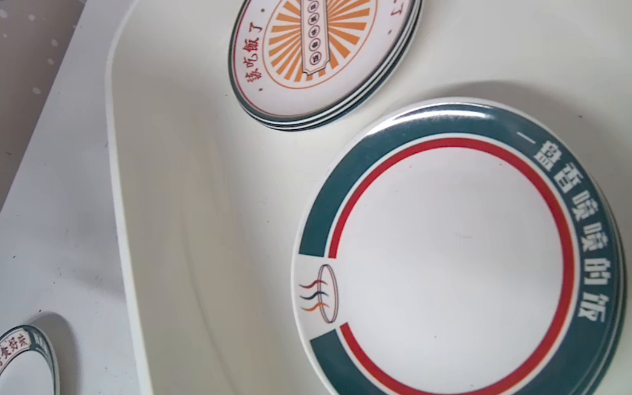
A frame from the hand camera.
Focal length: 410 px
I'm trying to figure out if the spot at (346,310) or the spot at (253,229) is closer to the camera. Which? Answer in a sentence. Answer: The spot at (346,310) is the nearer one.
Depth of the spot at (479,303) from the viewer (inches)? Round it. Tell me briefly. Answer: 9 inches or so.
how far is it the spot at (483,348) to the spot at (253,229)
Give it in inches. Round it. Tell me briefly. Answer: About 8 inches.
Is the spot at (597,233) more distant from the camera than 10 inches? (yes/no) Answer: no
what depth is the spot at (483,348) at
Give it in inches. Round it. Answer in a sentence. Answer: That's 8 inches.
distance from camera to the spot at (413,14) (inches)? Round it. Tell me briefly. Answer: Maybe 11 inches.
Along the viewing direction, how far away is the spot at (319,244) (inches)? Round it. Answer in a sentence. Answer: The spot at (319,244) sits about 11 inches away.
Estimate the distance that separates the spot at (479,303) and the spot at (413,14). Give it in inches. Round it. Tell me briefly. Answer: Around 7 inches.
